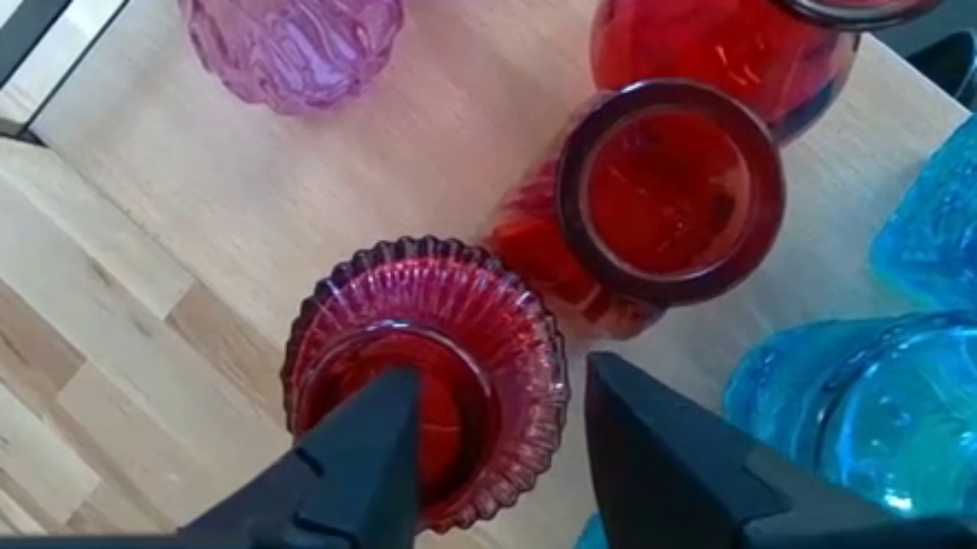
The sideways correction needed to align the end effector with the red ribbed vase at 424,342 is 13 mm left.
